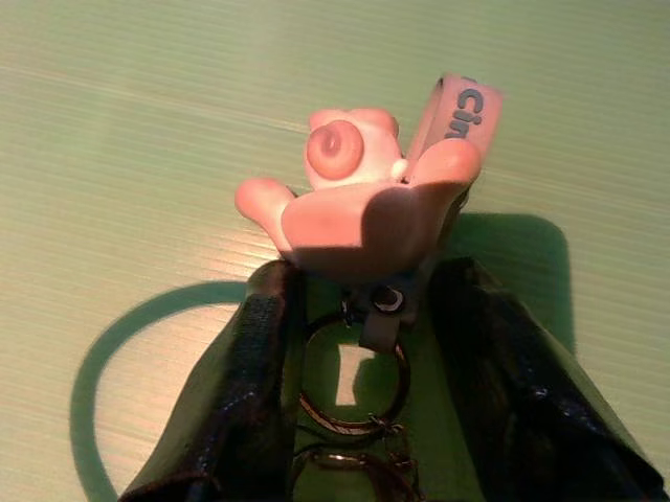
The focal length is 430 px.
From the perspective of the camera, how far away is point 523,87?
4.47 inches

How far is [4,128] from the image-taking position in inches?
4.80

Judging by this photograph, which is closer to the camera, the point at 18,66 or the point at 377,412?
the point at 377,412

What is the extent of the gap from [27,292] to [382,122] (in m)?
0.101

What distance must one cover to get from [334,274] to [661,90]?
10.3 centimetres

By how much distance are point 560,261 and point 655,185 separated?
0.032 meters

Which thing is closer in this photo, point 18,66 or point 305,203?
point 305,203

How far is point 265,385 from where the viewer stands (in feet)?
0.202

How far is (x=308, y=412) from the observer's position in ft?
0.327

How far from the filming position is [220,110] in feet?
0.386

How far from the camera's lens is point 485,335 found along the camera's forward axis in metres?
0.072

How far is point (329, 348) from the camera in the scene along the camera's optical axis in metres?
0.100

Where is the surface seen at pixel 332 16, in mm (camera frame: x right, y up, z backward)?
(0, 68, -122)

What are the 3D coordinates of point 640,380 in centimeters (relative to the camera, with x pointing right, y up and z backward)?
(7.0, -3.0, -9.6)

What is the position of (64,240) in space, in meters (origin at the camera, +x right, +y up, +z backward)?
(-0.073, 0.002, -0.114)

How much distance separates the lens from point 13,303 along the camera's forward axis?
0.110m

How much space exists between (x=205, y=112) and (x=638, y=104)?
0.118 metres

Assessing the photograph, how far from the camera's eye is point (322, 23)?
0.399 feet

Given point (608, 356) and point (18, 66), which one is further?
point (18, 66)

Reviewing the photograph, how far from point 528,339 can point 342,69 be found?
3.44 inches

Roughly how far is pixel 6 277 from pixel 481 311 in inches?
4.70
